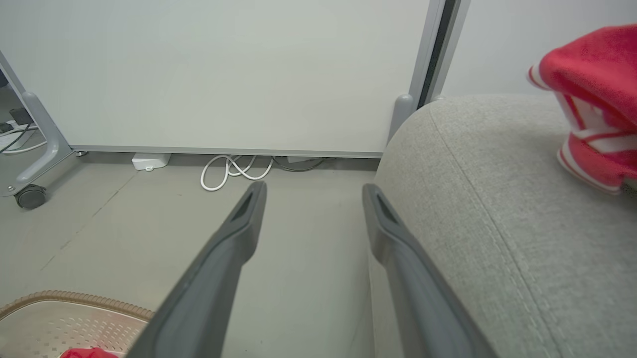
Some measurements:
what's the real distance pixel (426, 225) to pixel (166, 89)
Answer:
64.5 centimetres
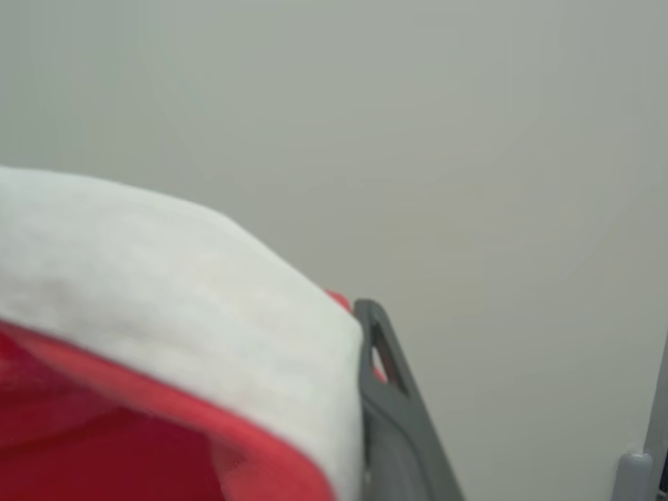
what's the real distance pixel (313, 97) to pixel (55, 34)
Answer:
36.1 centimetres
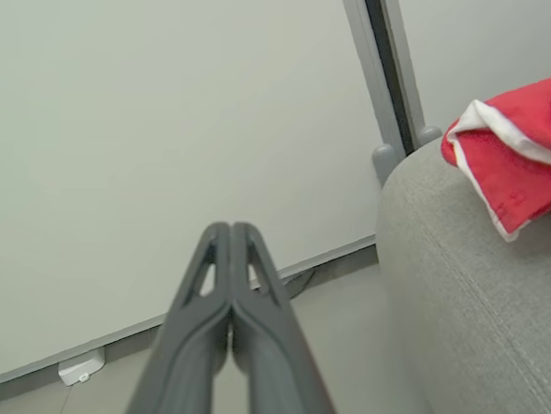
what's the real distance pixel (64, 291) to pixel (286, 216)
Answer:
44.7 centimetres
